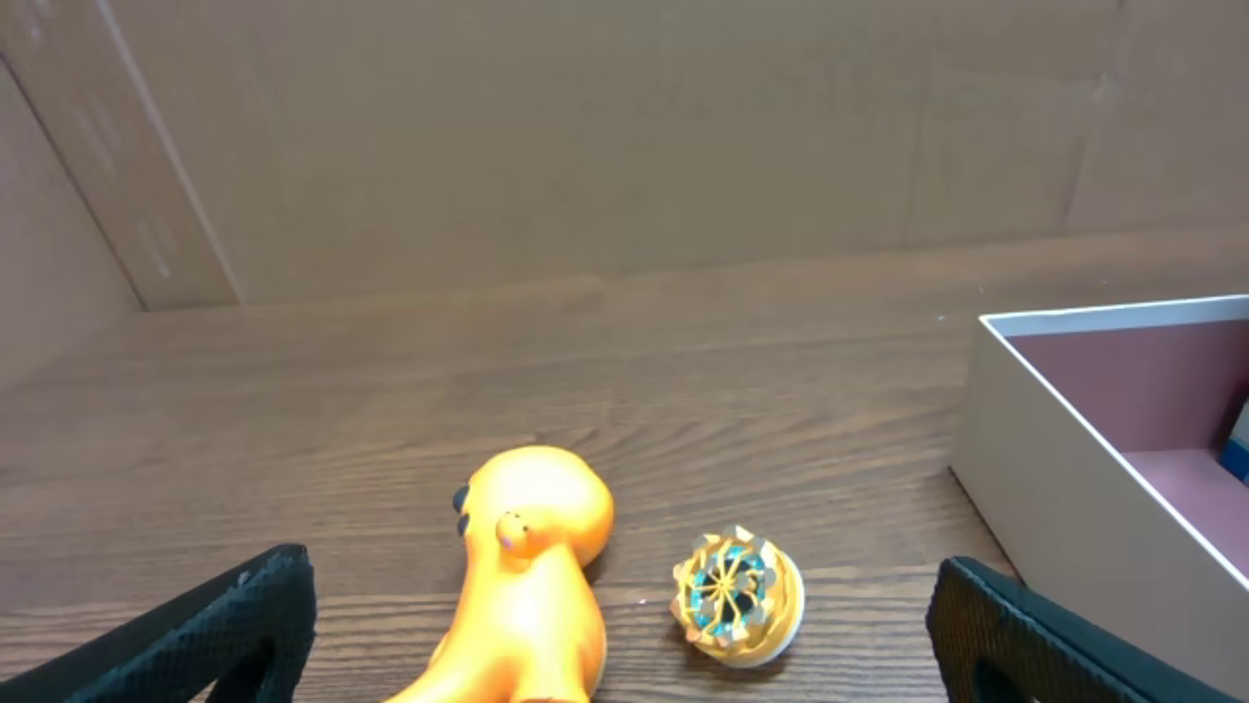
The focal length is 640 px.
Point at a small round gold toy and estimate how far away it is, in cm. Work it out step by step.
Location: (740, 594)
Edge pixels: (687, 557), (792, 641)
Size in the image = √((792 - 687)² + (641 - 557)²) = 134 px
Real size ≈ 5.2 cm
Depth = focal length × real size / size in the image = 640 × 5.2 / 134 = 24.8 cm
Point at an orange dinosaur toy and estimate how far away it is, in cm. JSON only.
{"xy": [529, 565], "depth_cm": 22.9}
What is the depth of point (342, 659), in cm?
27.5
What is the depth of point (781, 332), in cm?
48.0
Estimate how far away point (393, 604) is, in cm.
29.9
